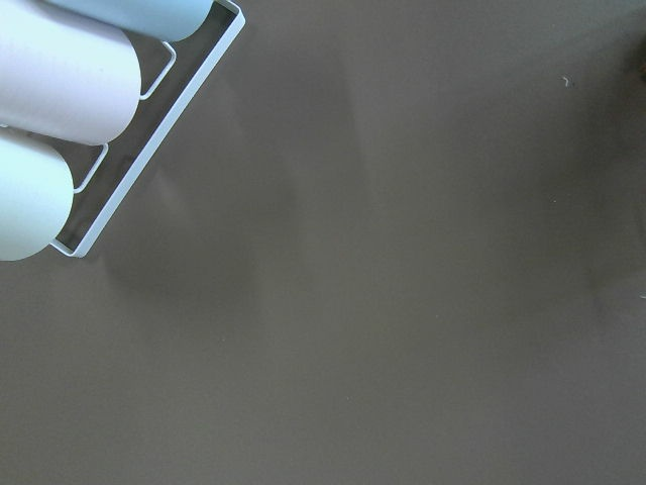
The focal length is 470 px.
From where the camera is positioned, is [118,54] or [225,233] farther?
[225,233]

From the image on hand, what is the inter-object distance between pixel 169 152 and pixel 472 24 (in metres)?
0.248

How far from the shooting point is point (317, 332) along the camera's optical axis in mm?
339

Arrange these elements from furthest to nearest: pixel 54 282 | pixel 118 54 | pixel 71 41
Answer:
pixel 54 282 → pixel 118 54 → pixel 71 41

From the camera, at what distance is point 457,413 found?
0.326 metres

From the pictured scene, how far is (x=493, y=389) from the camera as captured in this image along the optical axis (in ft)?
1.069

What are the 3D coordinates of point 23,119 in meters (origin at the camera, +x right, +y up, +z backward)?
(-0.166, 0.070, -0.260)

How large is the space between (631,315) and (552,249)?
0.227 feet

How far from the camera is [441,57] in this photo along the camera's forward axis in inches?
13.77

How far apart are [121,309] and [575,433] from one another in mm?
335

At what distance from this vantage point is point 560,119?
1.112 ft

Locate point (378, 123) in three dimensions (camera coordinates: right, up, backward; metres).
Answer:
(0.041, 0.090, -0.349)

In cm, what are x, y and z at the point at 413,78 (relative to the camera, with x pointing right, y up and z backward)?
(6.7, 12.4, -35.0)

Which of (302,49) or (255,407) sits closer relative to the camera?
(255,407)

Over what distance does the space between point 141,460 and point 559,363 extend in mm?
305

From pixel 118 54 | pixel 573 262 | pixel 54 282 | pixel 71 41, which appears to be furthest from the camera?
pixel 54 282

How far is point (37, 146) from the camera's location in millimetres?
271

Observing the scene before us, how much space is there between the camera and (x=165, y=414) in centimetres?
34.2

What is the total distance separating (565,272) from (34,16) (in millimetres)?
358

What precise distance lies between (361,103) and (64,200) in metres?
0.212

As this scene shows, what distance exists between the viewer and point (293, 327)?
341 millimetres

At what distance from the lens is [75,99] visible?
265 millimetres

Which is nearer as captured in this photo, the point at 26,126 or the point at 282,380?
the point at 26,126
